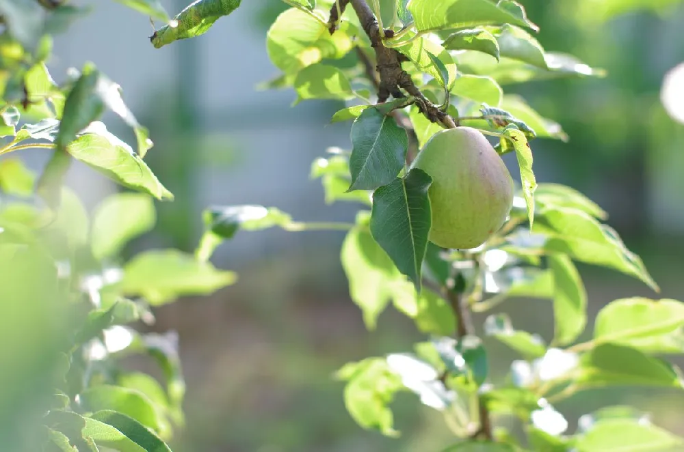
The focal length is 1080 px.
The overall length of the pear @ (x=464, y=187) works out to 6 centimeters.
The estimate for the length of the green leaf @ (x=588, y=242) is 8 centimeters.
Comparing how far the green leaf @ (x=588, y=242) and the pear @ (x=464, y=187) are from the camera, the nearer is the pear.
